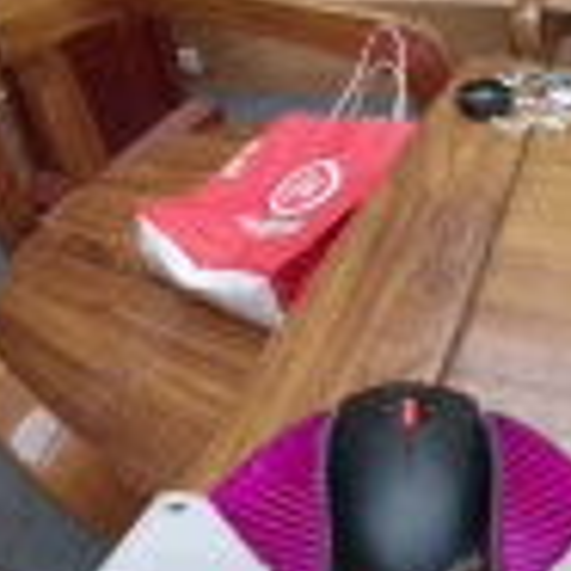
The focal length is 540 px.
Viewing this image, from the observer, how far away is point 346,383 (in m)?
0.232

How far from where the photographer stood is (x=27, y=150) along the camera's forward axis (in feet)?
4.771

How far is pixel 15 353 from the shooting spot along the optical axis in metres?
0.557

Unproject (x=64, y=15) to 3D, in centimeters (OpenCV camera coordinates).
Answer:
(-36.4, -39.0, 70.1)

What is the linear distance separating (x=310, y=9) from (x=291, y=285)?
403 millimetres

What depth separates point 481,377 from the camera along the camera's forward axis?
0.218 meters

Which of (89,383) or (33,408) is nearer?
(33,408)

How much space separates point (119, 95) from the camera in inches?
57.30

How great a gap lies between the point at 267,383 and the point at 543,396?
4.76 inches

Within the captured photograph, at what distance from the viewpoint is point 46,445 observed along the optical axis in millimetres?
268

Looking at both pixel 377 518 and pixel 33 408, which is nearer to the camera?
pixel 377 518

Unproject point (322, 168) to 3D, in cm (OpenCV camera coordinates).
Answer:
(3.8, -12.7, 57.9)

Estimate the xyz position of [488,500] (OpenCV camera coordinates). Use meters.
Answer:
(0.046, 0.053, 0.116)

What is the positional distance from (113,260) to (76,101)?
30.4 cm

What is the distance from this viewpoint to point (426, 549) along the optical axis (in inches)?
4.29

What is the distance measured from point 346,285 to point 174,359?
0.875 feet

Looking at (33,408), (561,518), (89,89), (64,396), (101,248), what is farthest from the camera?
(89,89)

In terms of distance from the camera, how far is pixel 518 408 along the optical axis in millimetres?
202

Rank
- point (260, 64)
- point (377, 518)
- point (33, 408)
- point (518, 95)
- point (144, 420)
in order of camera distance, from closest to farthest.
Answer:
point (377, 518), point (33, 408), point (518, 95), point (144, 420), point (260, 64)

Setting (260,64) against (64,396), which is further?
(260,64)

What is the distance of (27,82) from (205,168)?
32.0cm

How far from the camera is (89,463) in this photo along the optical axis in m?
0.276

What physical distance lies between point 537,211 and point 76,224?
2.058 feet
